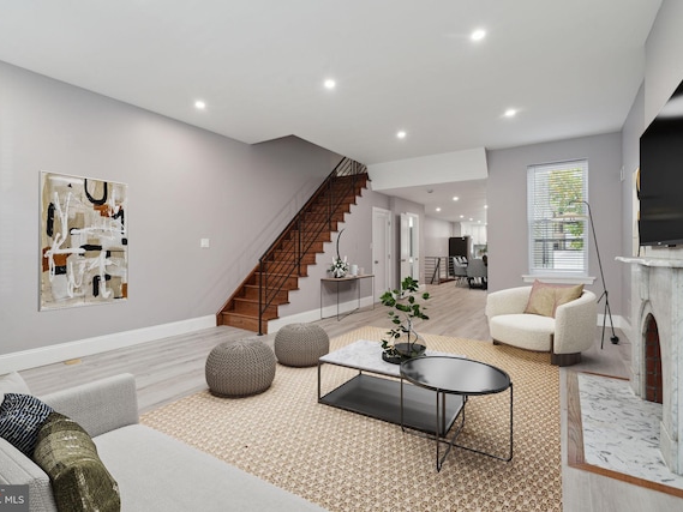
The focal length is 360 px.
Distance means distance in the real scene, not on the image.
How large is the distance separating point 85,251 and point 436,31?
13.6ft

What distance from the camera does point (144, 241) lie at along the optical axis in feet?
14.7

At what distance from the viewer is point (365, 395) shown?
294cm

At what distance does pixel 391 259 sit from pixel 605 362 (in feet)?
17.1

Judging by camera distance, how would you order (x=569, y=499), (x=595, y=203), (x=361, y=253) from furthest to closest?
(x=361, y=253) → (x=595, y=203) → (x=569, y=499)

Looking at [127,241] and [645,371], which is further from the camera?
[127,241]

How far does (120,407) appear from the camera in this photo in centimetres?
168

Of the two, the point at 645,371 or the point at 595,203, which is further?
the point at 595,203

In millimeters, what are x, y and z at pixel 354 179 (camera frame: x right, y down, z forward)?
(273, -1643, 7755)

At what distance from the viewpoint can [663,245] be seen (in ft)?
7.96

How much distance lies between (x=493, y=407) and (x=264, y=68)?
12.0 feet

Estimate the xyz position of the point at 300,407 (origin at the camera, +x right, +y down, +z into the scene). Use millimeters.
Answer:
(-313, 1148, 2739)

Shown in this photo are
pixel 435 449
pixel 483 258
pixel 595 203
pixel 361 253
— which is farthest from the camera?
pixel 483 258

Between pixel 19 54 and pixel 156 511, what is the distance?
416cm

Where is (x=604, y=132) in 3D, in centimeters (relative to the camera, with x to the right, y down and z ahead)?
(392, -185, 555)

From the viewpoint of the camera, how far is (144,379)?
325 cm

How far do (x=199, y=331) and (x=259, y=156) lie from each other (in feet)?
10.1

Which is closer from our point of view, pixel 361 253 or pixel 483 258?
pixel 361 253

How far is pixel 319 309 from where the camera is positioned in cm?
621

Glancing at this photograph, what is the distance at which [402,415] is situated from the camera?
2.46 m

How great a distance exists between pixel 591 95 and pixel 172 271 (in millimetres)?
5573

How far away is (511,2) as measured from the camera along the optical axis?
2678mm

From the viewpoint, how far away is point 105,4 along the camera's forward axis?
8.53 feet
